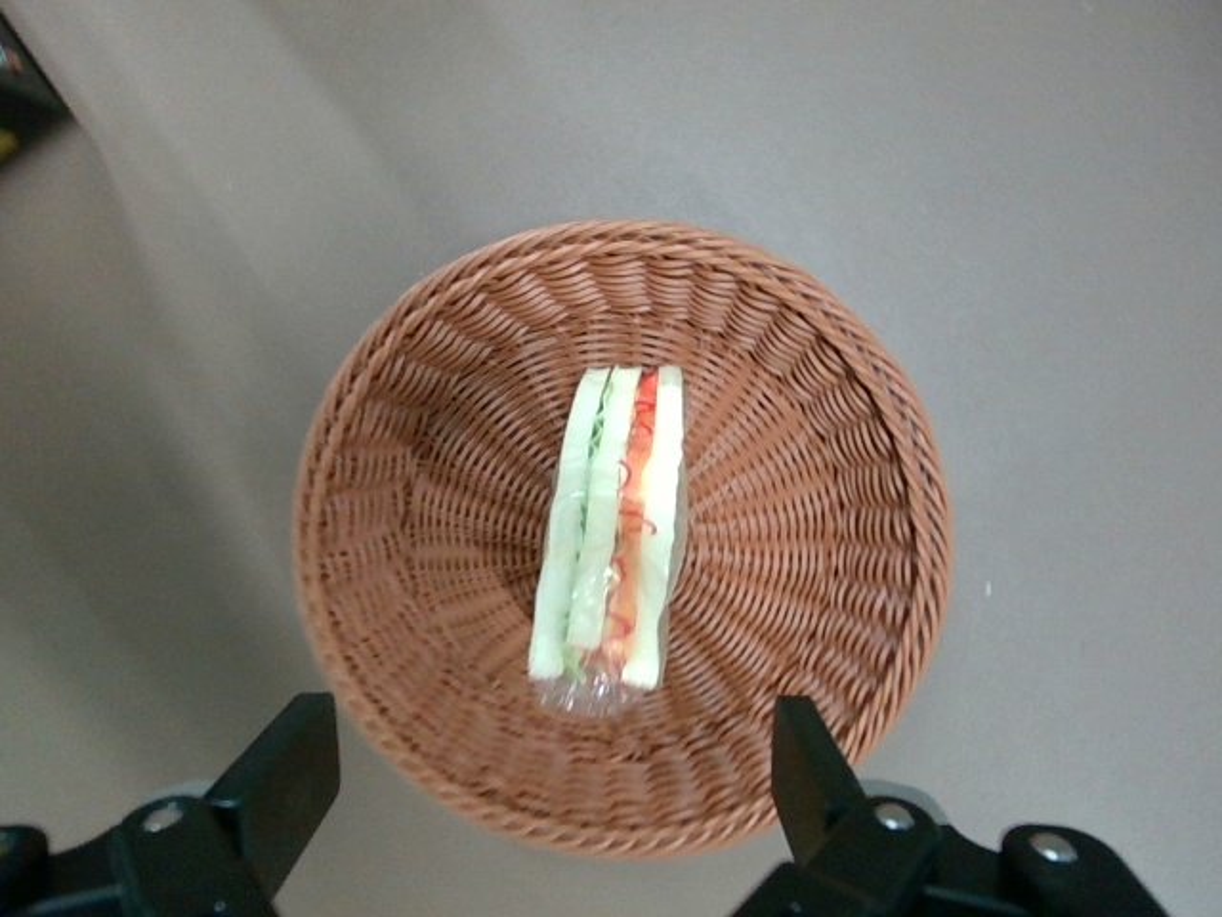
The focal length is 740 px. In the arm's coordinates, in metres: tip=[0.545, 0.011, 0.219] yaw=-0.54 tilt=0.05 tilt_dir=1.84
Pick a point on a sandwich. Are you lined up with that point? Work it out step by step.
Sandwich: pixel (615, 526)
Spot straight below the gripper: (591, 571)
Error right in the picture: about 0.009 m
Error up in the picture: about 0.015 m
Picture right, in the arm's axes = (cos(yaw), sin(yaw)) = (cos(-0.54), sin(-0.54)) = (0.858, -0.514)
Picture up, in the arm's axes = (-sin(yaw), cos(yaw)) = (0.514, 0.858)
Move = error right * picture right + error up * picture up = 0.009 * (0.858, -0.514) + 0.015 * (0.514, 0.858) = (0.015, 0.008) m
Target = tip + move = (0.545, 0.011) + (0.015, 0.008) = (0.560, 0.019) m
Length of the move = sqrt(0.015^2 + 0.008^2) = 0.017 m
Lined up (within 0.02 m)? 0.017 < 0.02, so yes
